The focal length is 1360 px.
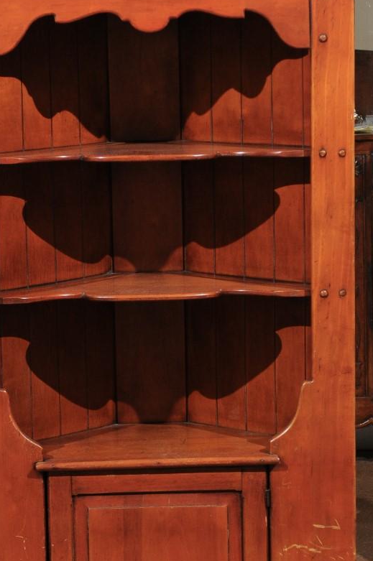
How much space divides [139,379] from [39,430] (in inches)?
11.4

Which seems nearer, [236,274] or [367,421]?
[236,274]

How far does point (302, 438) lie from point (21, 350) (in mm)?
657

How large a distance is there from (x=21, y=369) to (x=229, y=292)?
1.71 feet

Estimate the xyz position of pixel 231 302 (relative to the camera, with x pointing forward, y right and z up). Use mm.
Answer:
(3119, 102, -51)

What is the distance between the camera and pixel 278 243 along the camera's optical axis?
9.75 feet

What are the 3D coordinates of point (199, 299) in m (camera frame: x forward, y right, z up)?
(3.19, 0.03, -0.05)

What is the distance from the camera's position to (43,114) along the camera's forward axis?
3003 millimetres

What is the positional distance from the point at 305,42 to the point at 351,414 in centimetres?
76

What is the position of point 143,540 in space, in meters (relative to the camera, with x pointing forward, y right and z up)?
(2.82, -0.09, -0.54)

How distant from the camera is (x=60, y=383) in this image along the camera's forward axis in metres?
3.09

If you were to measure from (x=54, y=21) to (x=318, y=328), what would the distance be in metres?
0.84

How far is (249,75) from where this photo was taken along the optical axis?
301 cm

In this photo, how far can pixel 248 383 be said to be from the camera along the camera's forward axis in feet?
10.2

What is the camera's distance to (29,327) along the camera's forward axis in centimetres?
302

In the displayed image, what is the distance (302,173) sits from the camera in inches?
115

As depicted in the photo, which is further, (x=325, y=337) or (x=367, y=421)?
(x=367, y=421)

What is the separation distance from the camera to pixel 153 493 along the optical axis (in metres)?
2.82

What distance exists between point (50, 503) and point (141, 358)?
0.51 meters

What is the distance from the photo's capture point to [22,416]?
300 centimetres
